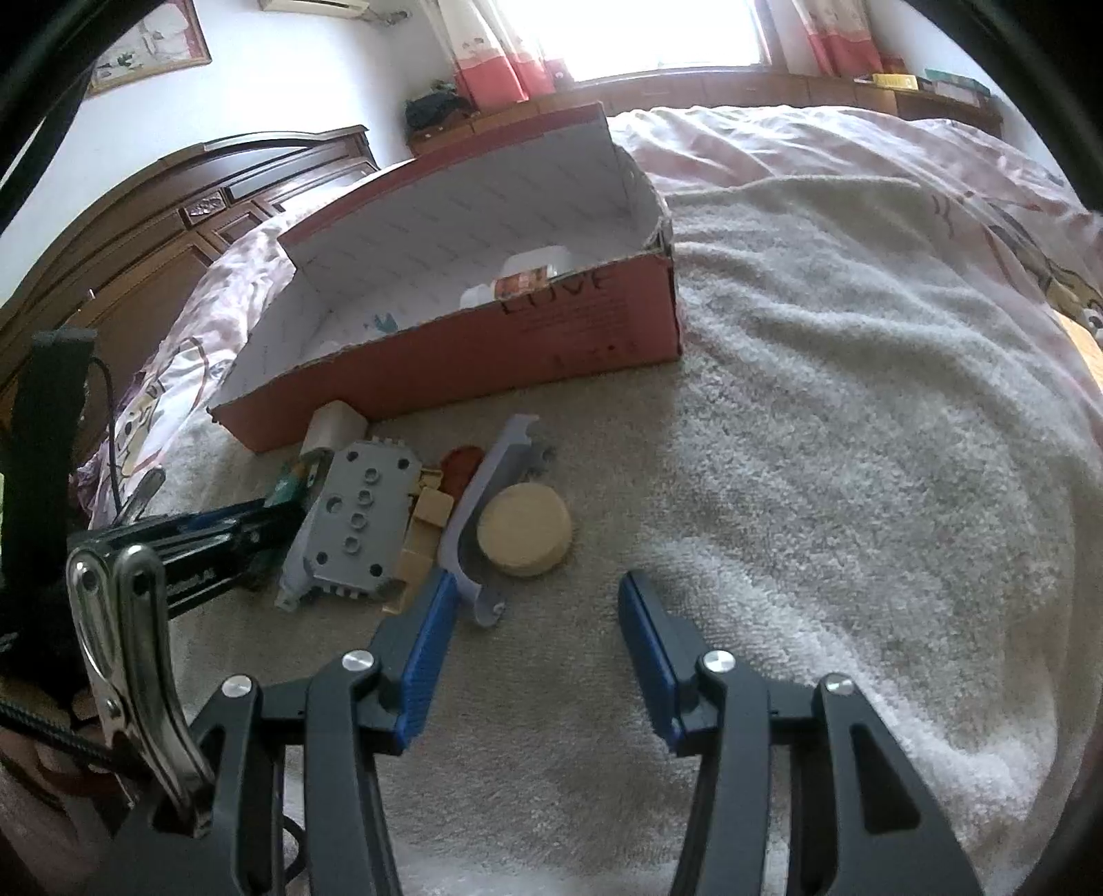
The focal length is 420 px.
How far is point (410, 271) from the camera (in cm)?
30.5
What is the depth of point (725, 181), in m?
0.26
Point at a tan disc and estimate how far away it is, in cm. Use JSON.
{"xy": [526, 521], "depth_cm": 13.6}
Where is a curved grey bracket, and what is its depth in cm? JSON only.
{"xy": [511, 455], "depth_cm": 15.2}
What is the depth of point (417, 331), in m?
0.16
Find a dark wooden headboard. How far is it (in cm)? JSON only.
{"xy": [220, 197], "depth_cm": 84.0}
